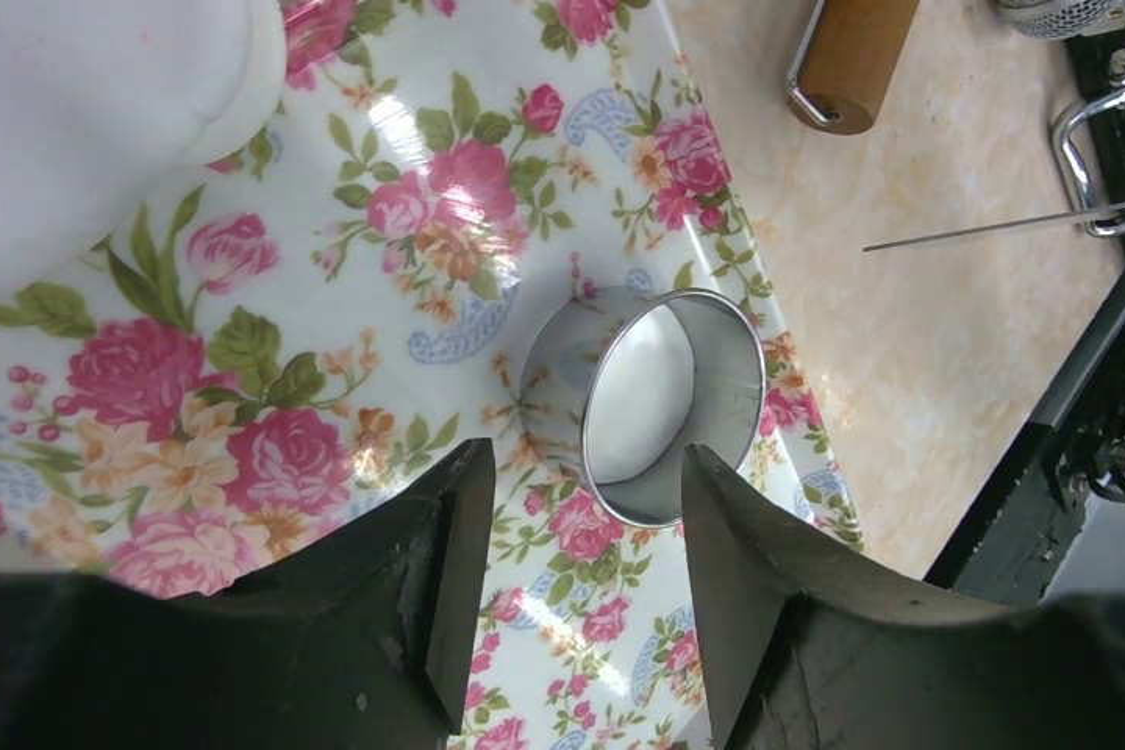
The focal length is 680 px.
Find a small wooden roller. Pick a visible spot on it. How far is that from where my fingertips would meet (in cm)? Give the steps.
Where the fingertips would meet: at (583, 463), depth ≈ 14.9 cm
Small wooden roller: at (850, 47), depth ≈ 23.0 cm
Ahead = object depth − fingertip depth = 23.0 − 14.9 = 8.1 cm
Right of the fingertips ≈ 9.2 cm
Down from the fingertips ≈ -13.2 cm
Distance = √(ahead² + right² + down²) = √(8.1² + 9.2² + (-13.2)²) = 18.0 cm
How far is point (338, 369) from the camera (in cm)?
17.4
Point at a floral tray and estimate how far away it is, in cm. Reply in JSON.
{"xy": [174, 410], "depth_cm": 15.5}
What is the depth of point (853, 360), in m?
0.30
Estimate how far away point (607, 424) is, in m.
0.21
